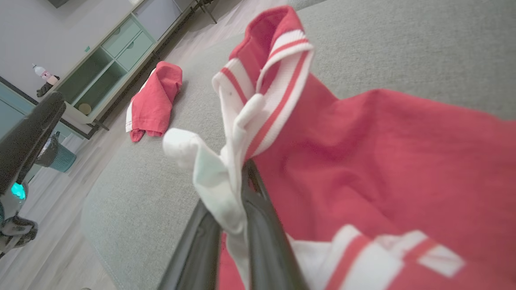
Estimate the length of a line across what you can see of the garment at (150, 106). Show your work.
Real span: about 14.4 cm
Edges: (141, 137), (165, 62)
Span in the image = sqrt((165 - 141)^2 + (137 - 62)^2) = 79 px
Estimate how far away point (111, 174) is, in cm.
40.1
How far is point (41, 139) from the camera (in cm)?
19.5
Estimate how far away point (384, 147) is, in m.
0.130
